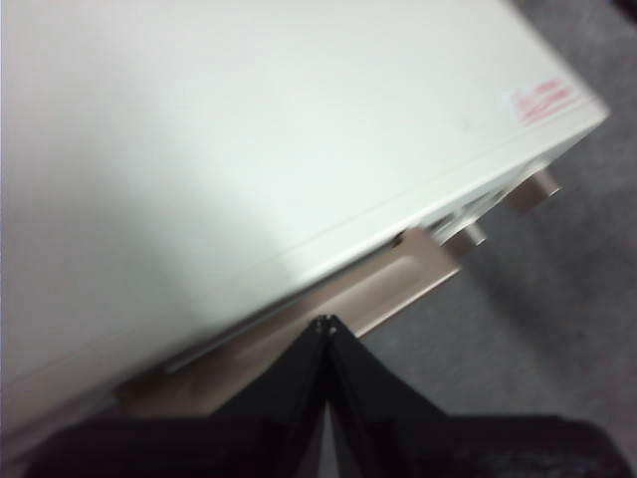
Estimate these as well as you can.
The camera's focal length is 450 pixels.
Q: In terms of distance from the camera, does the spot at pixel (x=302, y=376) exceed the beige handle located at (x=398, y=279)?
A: Nope
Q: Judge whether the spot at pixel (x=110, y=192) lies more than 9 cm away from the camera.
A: Yep
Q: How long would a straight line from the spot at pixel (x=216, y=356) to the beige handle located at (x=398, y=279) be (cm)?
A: 7.4
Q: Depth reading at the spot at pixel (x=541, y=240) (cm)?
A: 46.5
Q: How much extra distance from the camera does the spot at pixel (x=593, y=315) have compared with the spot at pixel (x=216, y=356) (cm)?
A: 29.3
